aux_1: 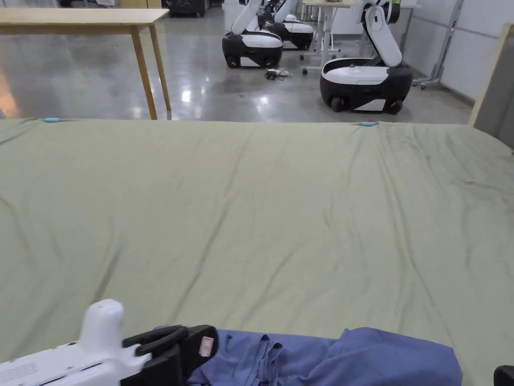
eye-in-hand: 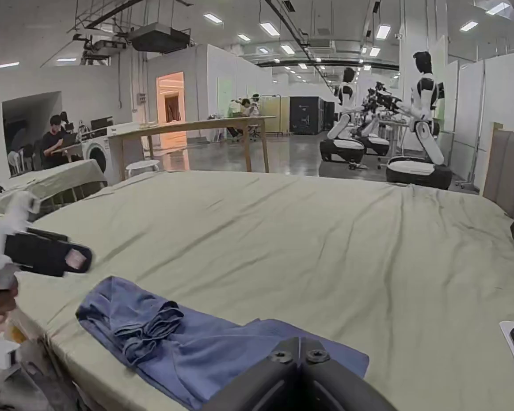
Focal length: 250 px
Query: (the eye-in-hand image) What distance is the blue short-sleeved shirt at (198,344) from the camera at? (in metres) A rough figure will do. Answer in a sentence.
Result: The blue short-sleeved shirt at (198,344) lies at roughly 0.28 meters from the camera.
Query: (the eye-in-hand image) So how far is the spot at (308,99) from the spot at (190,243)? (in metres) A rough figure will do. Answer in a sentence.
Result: A straight line from the spot at (308,99) to the spot at (190,243) would be 7.71 meters long.
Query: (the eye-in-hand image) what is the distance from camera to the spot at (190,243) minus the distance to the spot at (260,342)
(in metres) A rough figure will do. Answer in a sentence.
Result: The depth gap between the spot at (260,342) and the farther spot at (190,243) is 0.32 meters.
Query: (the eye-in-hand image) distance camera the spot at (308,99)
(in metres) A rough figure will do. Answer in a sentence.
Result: The camera is separated from the spot at (308,99) by 7.30 meters.
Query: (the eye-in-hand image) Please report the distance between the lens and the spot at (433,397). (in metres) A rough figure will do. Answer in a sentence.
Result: The distance between the lens and the spot at (433,397) is 0.18 meters.
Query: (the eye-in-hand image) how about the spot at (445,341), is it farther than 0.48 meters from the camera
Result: No
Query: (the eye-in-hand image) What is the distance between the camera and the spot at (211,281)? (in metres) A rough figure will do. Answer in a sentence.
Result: Seen from the camera, the spot at (211,281) lies at a depth of 0.45 meters.
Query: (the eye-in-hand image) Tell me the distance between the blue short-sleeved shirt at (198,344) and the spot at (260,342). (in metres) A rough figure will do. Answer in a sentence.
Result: Going straight from the blue short-sleeved shirt at (198,344) to the spot at (260,342) covers 0.08 meters.
